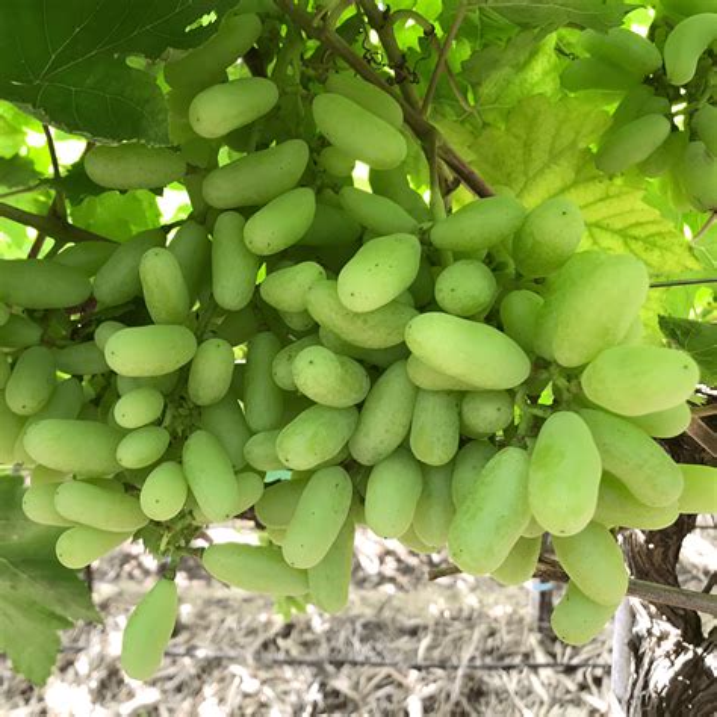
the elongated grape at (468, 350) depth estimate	0.362 m
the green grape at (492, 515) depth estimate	0.360 m
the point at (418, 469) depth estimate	0.395 m
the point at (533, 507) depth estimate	0.354 m
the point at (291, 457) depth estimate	0.388 m
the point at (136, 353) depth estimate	0.393 m
